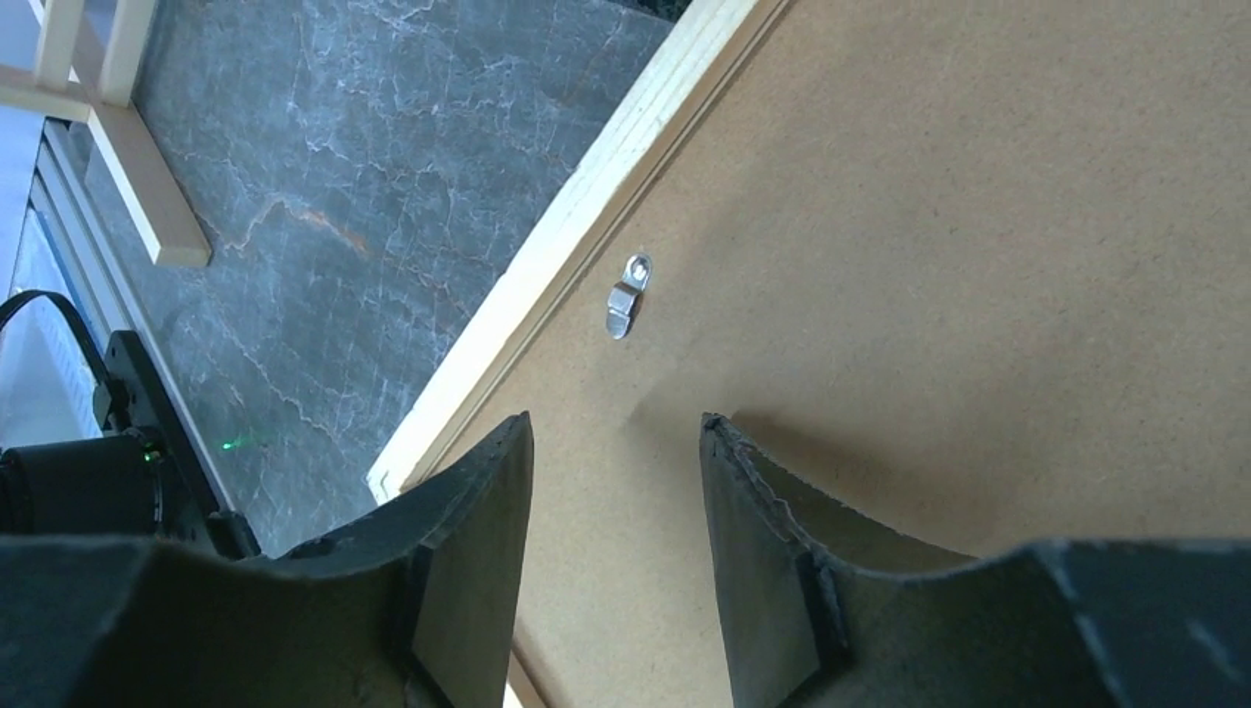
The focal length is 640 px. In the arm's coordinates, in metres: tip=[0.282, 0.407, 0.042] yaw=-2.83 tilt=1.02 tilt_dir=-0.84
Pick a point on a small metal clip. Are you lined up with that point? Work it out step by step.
Small metal clip: pixel (627, 294)
Going straight down, the gripper lands at: (660, 420)
Gap right in the image ≈ -0.008 m
Gap up in the image ≈ 0.033 m
Image right, in the arm's axes = (cos(yaw), sin(yaw)) = (cos(-2.83), sin(-2.83)) = (-0.952, -0.307)
Image up, in the arm's axes = (-sin(yaw), cos(yaw)) = (0.307, -0.952)
Move = gap right × image right + gap up × image up = -0.008 × (-0.952, -0.307) + 0.033 × (0.307, -0.952) = (0.018, -0.029) m
Goal = tip + move = (0.282, 0.407) + (0.018, -0.029) = (0.300, 0.378) m
Distance to move = √(0.018² + (-0.029)²) = 0.034 m
Lined up (within 0.02 m)? 0.034 ≥ 0.02, so no
